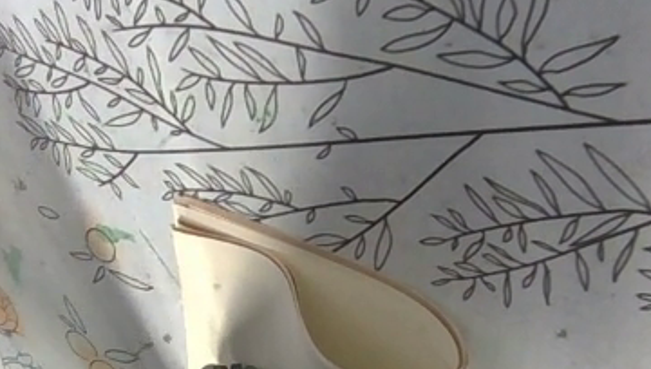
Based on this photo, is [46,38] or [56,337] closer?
[46,38]

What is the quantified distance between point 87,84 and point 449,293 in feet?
0.23

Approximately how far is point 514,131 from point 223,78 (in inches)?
1.72

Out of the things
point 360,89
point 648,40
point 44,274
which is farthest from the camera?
point 44,274

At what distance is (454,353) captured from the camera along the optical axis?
117mm

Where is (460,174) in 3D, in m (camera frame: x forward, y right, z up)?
(0.104, 0.017, 0.001)

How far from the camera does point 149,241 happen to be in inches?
5.70

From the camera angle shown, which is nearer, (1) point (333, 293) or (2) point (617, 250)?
(2) point (617, 250)

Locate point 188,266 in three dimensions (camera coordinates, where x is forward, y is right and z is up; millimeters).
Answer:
(140, -25, -15)

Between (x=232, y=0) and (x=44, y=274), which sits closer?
(x=232, y=0)

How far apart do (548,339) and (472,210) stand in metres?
0.02

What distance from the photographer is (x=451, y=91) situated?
10.0cm

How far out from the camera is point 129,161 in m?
0.14

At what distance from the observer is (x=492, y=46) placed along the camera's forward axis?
0.10 meters

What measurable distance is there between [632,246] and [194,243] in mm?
72

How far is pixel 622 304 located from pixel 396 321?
3.3cm

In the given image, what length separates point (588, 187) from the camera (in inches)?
3.78

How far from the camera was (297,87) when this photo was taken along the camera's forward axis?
112 mm

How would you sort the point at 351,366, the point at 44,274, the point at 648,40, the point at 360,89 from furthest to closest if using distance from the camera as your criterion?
the point at 44,274
the point at 351,366
the point at 360,89
the point at 648,40

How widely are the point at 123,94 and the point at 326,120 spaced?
3.9 centimetres

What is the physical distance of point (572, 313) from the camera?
0.10 meters

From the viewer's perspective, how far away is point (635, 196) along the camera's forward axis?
94mm

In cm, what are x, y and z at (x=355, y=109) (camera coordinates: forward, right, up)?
(10.8, 0.4, 1.0)
